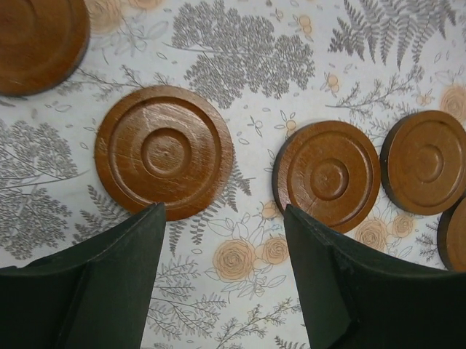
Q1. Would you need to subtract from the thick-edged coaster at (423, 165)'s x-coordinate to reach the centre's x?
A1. yes

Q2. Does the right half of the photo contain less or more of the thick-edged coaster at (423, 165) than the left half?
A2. more

